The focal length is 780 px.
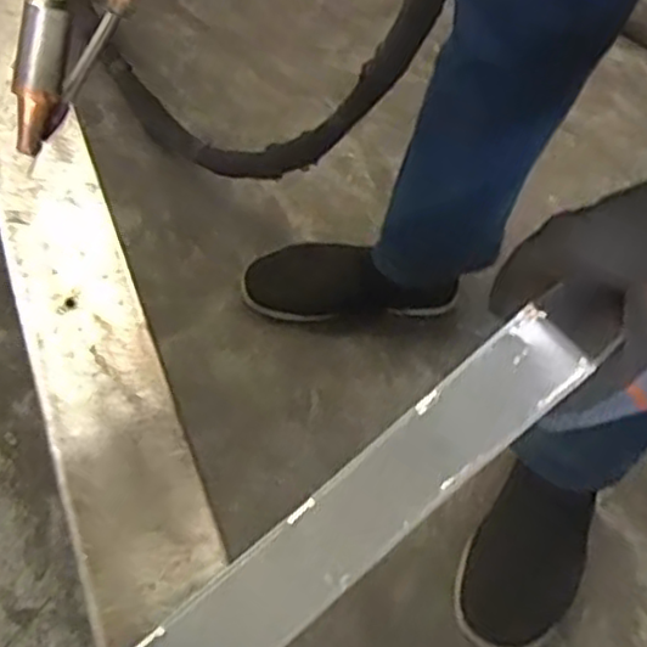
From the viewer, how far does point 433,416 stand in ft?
1.024

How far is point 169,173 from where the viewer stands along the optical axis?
1083mm

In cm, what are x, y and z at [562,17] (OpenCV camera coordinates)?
(18.5, -24.0, 61.7)

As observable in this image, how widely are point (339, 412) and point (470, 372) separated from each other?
661 millimetres

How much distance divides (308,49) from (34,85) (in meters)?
1.087

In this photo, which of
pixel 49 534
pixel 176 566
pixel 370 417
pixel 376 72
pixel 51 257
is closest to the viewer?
pixel 176 566

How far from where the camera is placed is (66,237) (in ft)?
1.283

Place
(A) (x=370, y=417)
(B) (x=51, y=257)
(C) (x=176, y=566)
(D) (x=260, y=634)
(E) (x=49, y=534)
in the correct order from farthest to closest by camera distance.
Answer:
(A) (x=370, y=417)
(E) (x=49, y=534)
(B) (x=51, y=257)
(C) (x=176, y=566)
(D) (x=260, y=634)

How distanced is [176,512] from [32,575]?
575 mm

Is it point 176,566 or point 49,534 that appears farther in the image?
point 49,534

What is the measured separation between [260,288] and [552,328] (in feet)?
2.437

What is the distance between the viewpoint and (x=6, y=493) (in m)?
0.858

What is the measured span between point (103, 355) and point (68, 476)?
0.055 meters

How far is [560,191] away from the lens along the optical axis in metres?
1.217

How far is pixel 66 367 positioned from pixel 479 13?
0.477 metres

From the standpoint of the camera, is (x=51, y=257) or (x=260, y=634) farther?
(x=51, y=257)

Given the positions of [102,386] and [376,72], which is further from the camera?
[376,72]

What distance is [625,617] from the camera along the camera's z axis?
0.924 metres

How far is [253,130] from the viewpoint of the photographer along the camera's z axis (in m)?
1.145

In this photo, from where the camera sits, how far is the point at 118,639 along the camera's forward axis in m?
0.315

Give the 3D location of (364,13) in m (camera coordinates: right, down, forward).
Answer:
(0.075, -0.547, 1.344)

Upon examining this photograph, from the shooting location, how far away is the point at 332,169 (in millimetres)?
1130

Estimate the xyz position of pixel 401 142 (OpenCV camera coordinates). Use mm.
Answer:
(118, -278, 1205)
